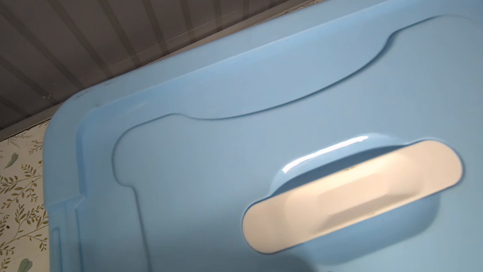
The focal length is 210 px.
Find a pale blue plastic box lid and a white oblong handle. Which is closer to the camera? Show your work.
Pale blue plastic box lid: at (394, 63), depth ≈ 13.1 cm
White oblong handle: at (386, 182), depth ≈ 10.8 cm
Comparison: 10.8 < 13.1
Closer: white oblong handle
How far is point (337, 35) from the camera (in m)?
0.142
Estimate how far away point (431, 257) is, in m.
0.098
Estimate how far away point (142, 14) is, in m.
0.340
